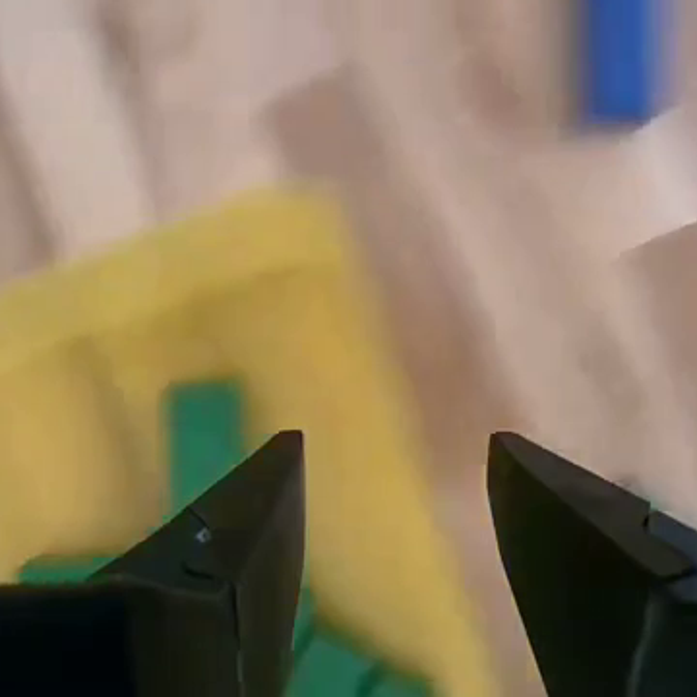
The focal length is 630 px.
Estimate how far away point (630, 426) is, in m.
0.217
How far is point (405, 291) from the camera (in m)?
0.224
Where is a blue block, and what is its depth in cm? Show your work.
Location: (614, 93)
Opposite edges: (581, 62), (665, 62)
Apparent size = 665 − 581 = 84 px
Real size ≈ 2.6 cm
Distance from the camera = focal length × real size / apparent size = 630 × 2.6 / 84 = 19.5 cm
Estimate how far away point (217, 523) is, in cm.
7.2
